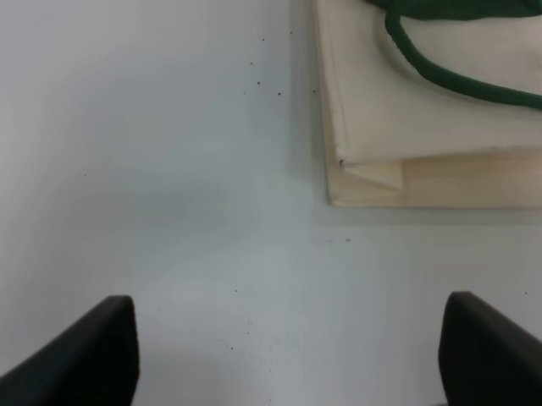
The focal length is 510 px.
Along the viewing direction, how far away is the spot at pixel (124, 139)? -> Approx. 17.7 inches
If you stretched a string from the spot at pixel (478, 211) straight to the spot at pixel (406, 188), how long would it be? -> Approx. 2.6 inches
For this photo, is the spot at pixel (290, 392) or the spot at pixel (406, 188) closer to the camera? -> The spot at pixel (290, 392)
